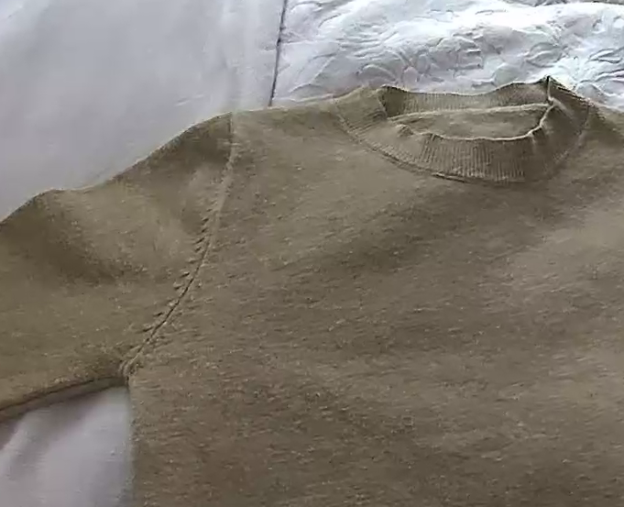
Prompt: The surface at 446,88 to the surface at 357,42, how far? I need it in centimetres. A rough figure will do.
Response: 8

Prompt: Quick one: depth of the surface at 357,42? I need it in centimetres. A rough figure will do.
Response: 41

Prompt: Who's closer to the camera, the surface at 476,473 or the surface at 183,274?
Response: surface at 476,473

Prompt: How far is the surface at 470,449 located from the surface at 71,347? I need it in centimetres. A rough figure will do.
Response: 22

